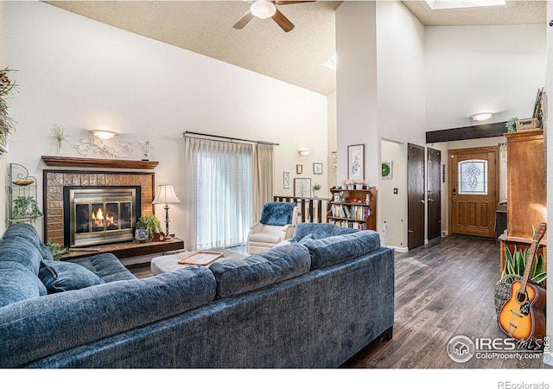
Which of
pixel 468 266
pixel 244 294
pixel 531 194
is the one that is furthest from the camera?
pixel 468 266

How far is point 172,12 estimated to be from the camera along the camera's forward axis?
4430mm

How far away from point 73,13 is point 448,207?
27.0 feet

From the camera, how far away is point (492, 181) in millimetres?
6273

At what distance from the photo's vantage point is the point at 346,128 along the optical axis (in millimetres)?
4949

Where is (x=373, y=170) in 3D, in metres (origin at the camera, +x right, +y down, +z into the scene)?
(1.54, -0.38, 4.54)

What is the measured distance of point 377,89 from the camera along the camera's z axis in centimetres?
451

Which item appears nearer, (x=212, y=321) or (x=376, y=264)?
(x=212, y=321)

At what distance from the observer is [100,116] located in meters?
4.41

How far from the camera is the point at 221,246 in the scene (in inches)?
228

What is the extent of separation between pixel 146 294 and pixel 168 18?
15.7 feet

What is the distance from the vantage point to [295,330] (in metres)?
1.54

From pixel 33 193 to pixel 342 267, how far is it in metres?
4.28

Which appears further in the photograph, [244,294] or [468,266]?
[468,266]

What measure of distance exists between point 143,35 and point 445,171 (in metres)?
6.92

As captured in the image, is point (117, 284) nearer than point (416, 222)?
Yes

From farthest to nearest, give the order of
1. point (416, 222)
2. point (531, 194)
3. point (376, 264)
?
point (416, 222)
point (531, 194)
point (376, 264)

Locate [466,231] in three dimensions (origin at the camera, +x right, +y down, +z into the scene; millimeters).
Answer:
(4431, 858, 6699)

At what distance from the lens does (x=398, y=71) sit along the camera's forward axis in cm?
503

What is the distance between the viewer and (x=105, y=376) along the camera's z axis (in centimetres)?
100

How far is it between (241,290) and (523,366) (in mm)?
2030

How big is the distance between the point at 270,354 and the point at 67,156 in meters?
4.24

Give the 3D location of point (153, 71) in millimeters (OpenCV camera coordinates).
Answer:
(-2117, -2117, 4930)
